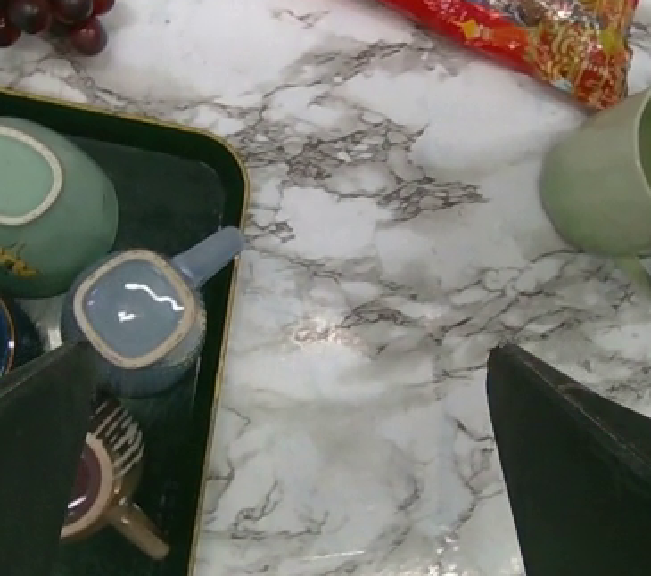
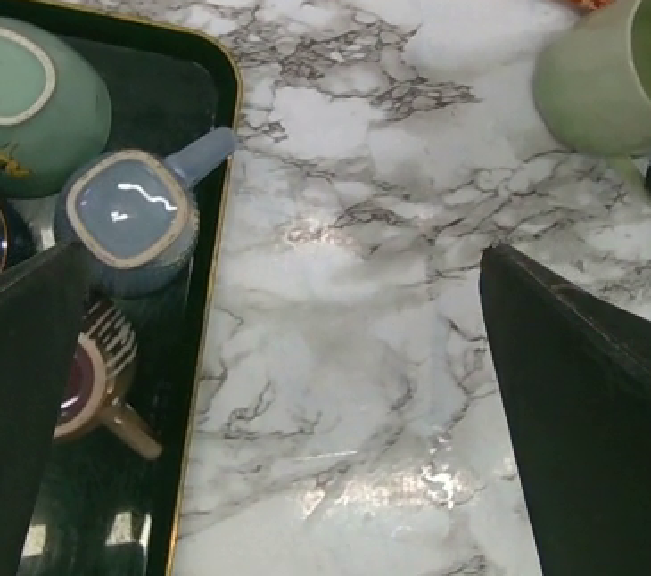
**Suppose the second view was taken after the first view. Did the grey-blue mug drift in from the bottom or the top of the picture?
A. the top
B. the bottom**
B.

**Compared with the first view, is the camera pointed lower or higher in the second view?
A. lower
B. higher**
A.

